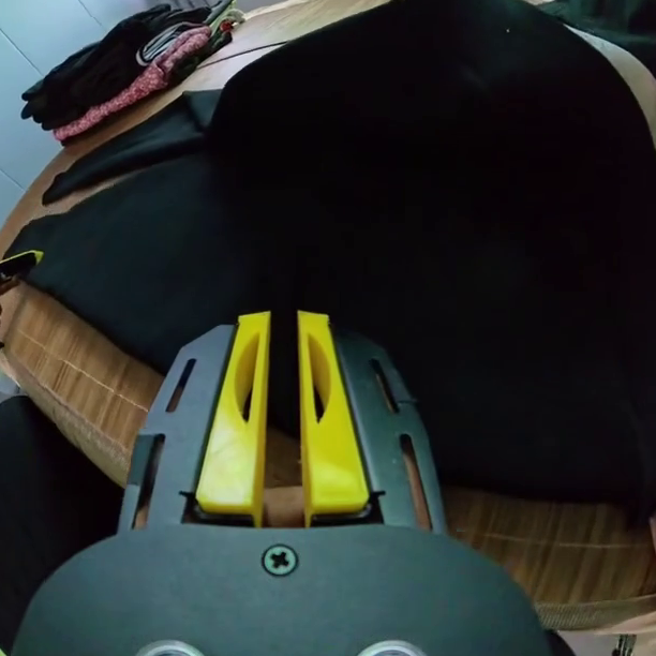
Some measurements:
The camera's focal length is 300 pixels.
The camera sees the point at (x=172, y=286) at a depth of 200 millimetres.
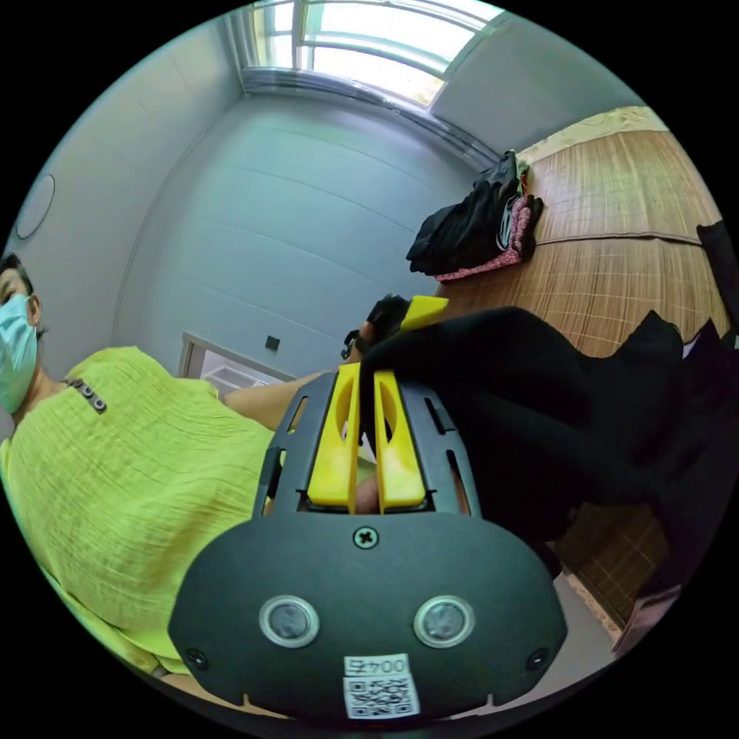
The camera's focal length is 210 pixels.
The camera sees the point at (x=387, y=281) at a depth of 1652 millimetres.
